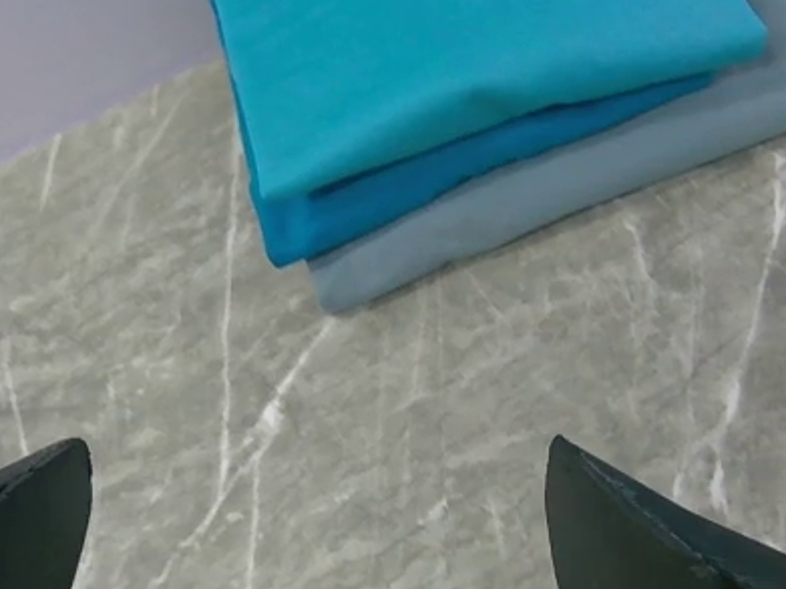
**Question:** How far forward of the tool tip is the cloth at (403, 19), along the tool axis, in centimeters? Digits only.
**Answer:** 27.9

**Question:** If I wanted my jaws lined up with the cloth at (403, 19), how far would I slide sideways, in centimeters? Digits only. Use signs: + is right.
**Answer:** +3.2

